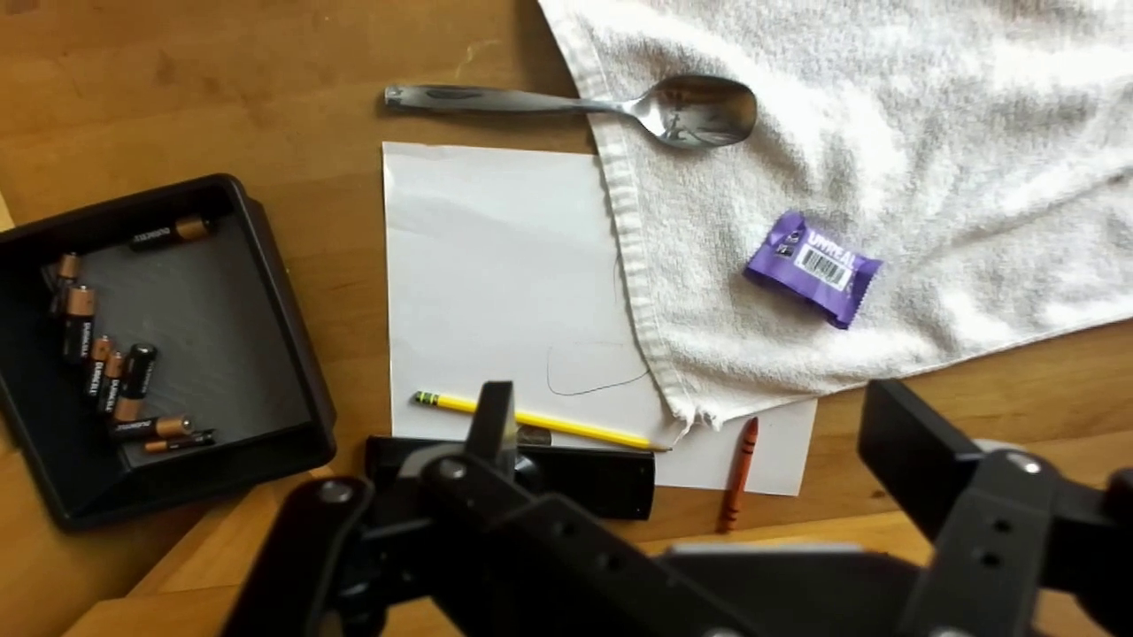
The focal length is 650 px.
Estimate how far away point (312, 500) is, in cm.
10.5
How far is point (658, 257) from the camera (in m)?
0.39
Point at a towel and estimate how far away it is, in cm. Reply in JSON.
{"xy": [895, 150], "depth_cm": 36.7}
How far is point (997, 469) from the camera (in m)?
0.12
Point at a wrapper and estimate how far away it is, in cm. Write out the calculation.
Position in the image: (815, 268)
Opposite edges: (764, 238), (863, 297)
Size in pixels = √((863 - 764)² + (297 - 238)²) = 115 px
Real size ≈ 6.7 cm
Distance from the camera = focal length · real size / size in pixels = 650 · 6.7 / 115 = 37.9 cm
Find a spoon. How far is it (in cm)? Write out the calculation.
Position in the image: (656, 111)
Opposite edges: (433, 111), (758, 111)
Size in pixels = 758 - 433 = 325 px
Real size ≈ 18.1 cm
Distance from the camera = focal length · real size / size in pixels = 650 · 18.1 / 325 = 36.2 cm
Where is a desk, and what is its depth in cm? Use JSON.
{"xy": [265, 106], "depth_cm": 37.4}
